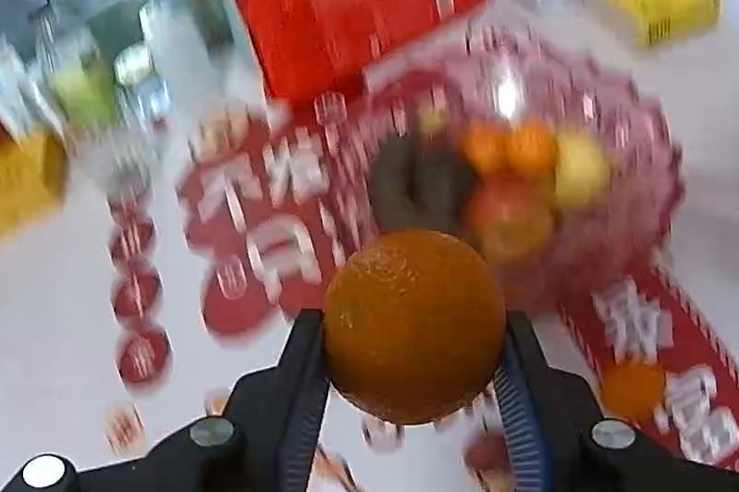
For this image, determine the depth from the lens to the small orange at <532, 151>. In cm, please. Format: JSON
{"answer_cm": 40.0}
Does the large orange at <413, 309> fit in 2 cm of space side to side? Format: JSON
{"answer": false}
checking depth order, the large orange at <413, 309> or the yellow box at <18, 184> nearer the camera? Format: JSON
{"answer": "large orange"}
